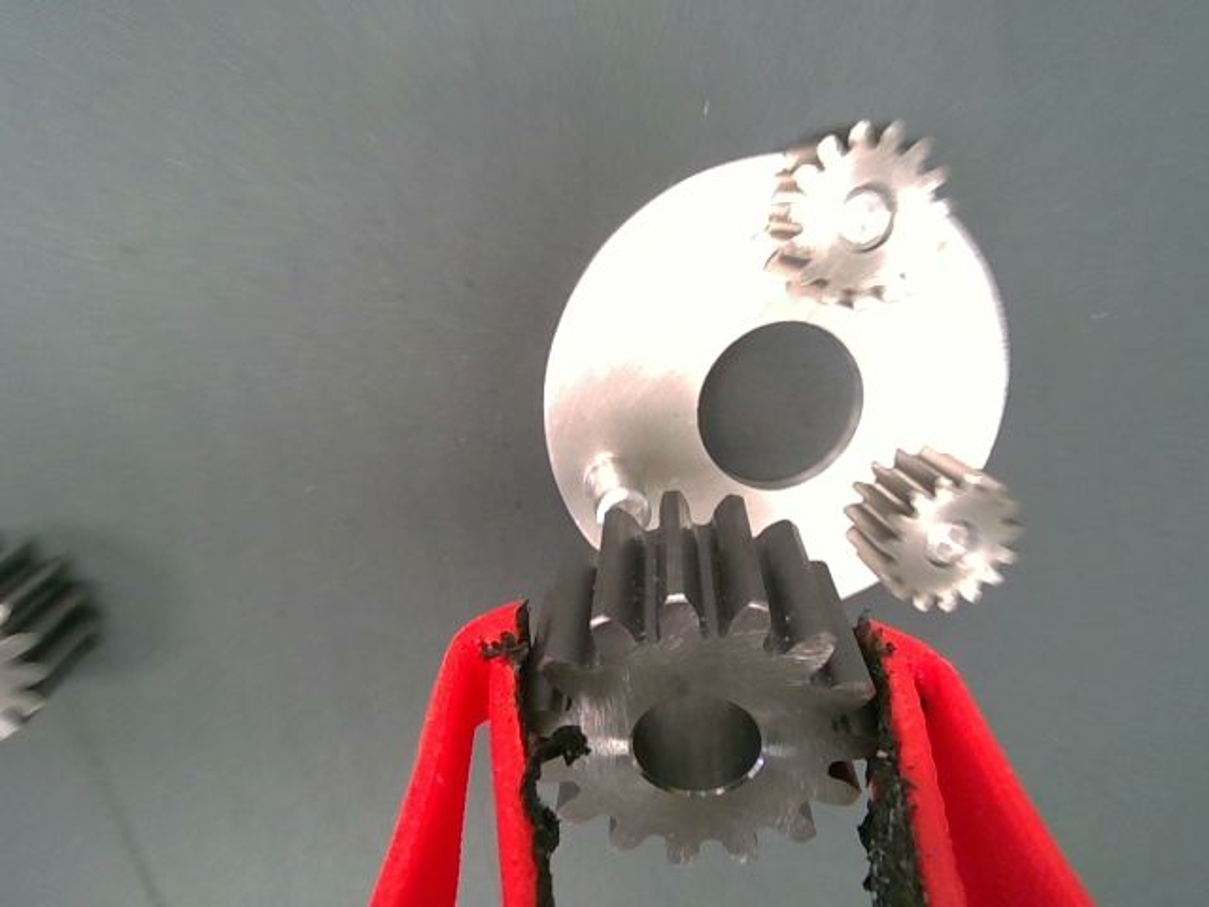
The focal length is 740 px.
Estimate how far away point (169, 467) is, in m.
0.22
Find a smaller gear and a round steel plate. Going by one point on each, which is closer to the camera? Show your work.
Smaller gear: at (703, 703), depth ≈ 8.8 cm
Round steel plate: at (635, 367), depth ≈ 21.8 cm
Depths: 8.8 < 21.8
Closer to the camera: smaller gear
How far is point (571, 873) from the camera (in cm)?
28.8
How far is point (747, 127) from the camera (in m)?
0.20
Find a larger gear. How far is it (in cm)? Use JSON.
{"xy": [33, 633], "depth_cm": 21.0}
